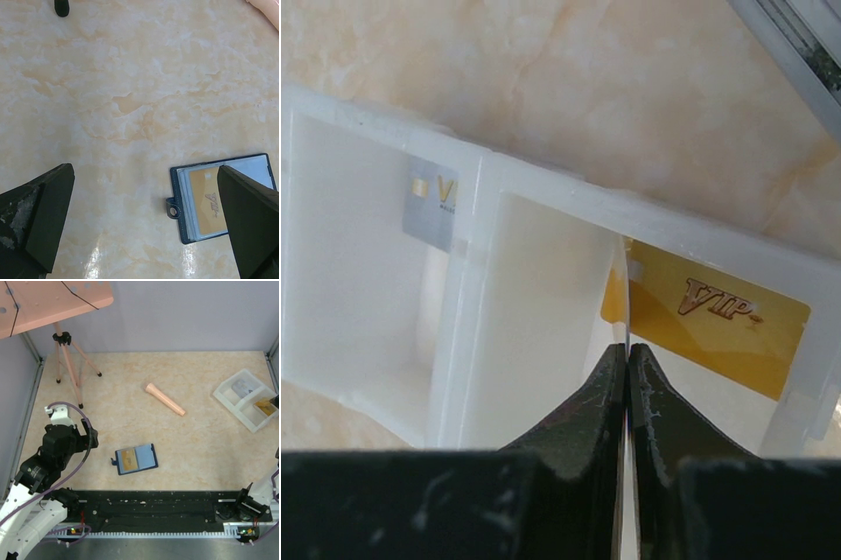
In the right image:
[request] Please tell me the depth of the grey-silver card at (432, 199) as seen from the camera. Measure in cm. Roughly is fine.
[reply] The depth is 27 cm.
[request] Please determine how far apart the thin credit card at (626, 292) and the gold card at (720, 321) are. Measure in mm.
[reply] approx 40 mm
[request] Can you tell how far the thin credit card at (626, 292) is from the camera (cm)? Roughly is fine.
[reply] Approximately 21 cm.
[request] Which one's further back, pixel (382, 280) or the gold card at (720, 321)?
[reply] pixel (382, 280)
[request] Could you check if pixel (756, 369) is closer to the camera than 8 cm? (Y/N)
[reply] N
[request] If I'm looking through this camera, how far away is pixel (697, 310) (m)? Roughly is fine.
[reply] About 0.19 m from the camera.
